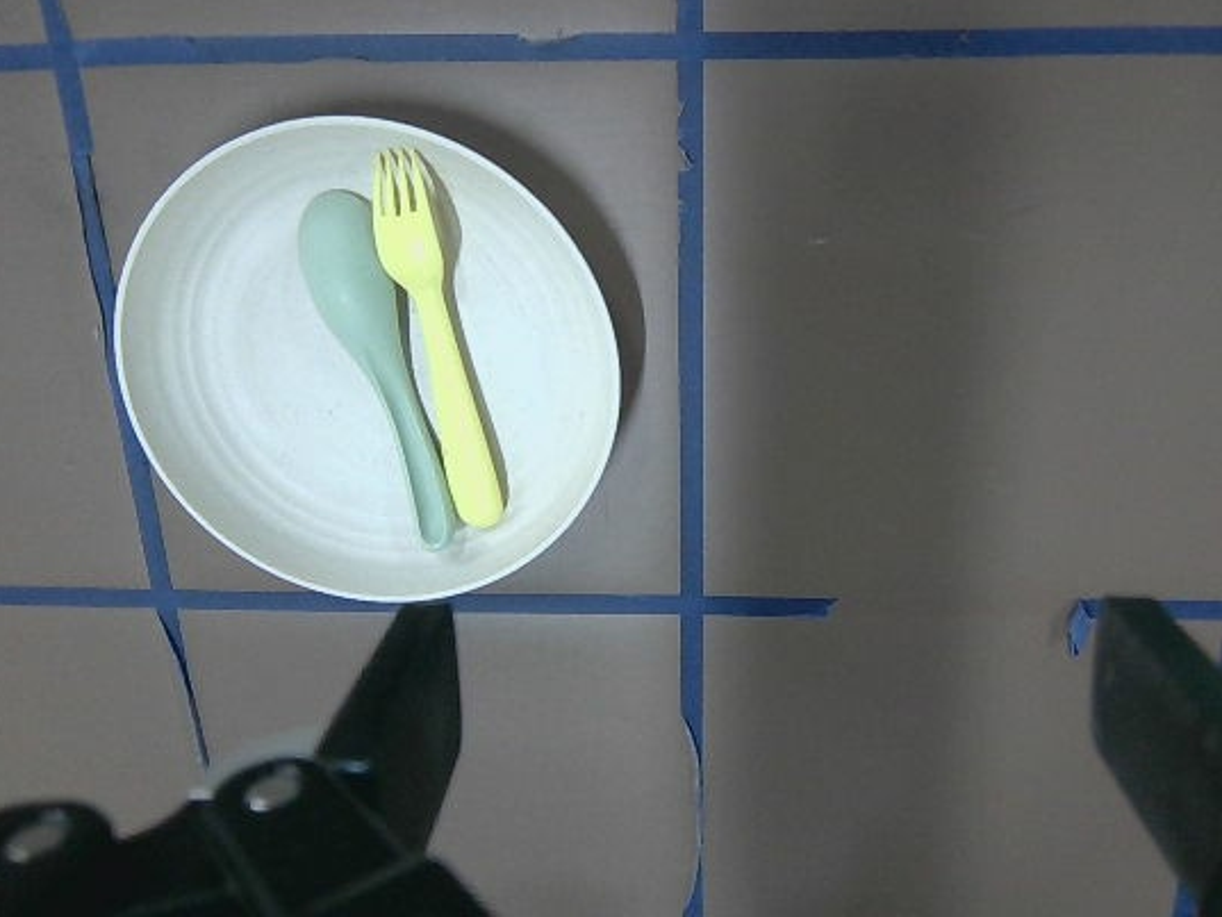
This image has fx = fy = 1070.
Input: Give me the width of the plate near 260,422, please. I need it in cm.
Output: 19.7 centimetres
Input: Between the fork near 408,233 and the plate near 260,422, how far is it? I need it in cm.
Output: 11.2 centimetres
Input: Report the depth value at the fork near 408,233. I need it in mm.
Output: 402 millimetres
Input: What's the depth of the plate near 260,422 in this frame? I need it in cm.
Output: 44.4 centimetres
